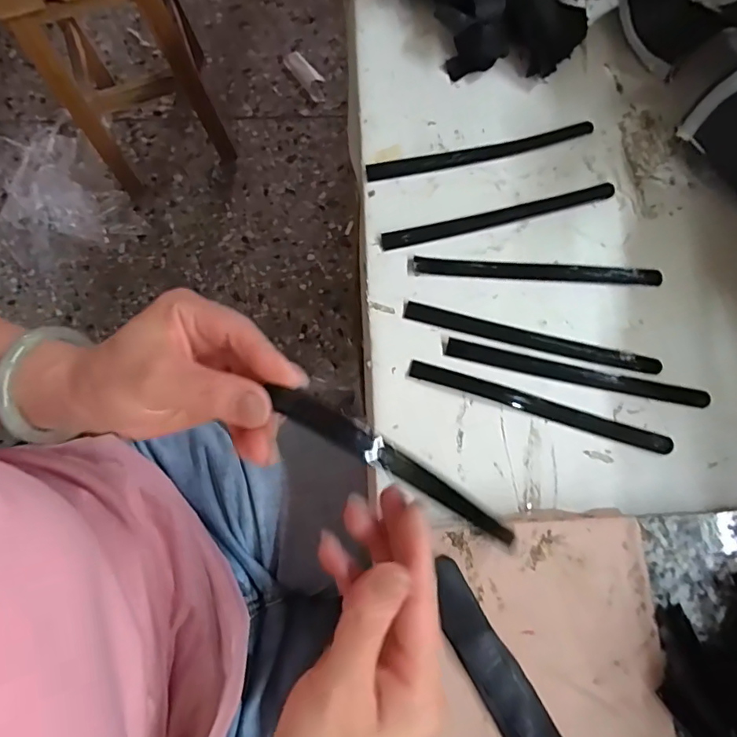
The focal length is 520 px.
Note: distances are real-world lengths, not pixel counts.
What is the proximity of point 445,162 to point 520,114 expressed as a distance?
0.244ft

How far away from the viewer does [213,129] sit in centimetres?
113.8

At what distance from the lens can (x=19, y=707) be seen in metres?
0.201

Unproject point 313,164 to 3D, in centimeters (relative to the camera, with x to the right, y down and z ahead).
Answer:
(-12.9, -47.6, 120.9)

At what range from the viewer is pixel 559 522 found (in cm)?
31.0

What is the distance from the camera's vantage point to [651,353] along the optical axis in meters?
0.361

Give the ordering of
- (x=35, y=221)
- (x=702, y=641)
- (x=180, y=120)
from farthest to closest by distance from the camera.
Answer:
(x=180, y=120), (x=35, y=221), (x=702, y=641)

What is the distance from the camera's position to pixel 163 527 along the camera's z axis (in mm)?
365

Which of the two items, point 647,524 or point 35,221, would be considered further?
point 35,221

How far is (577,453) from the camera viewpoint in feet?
1.137

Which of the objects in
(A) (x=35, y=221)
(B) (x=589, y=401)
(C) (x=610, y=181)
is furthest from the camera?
(A) (x=35, y=221)

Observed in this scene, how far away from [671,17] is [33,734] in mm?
556

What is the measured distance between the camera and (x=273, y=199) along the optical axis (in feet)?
3.925

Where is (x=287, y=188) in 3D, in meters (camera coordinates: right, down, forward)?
(-0.187, -0.417, 1.203)

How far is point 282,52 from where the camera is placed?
50.35 inches

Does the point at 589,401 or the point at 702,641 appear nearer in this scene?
the point at 702,641

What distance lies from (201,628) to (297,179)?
41.86 inches

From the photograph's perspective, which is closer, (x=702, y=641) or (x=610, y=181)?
(x=702, y=641)

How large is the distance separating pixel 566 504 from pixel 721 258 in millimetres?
219

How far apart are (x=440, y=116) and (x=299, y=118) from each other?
3.152 feet

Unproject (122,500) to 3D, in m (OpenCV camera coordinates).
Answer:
(-0.169, 0.091, 0.358)

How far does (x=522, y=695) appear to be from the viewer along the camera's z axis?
28.3 cm

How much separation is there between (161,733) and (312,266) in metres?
0.952
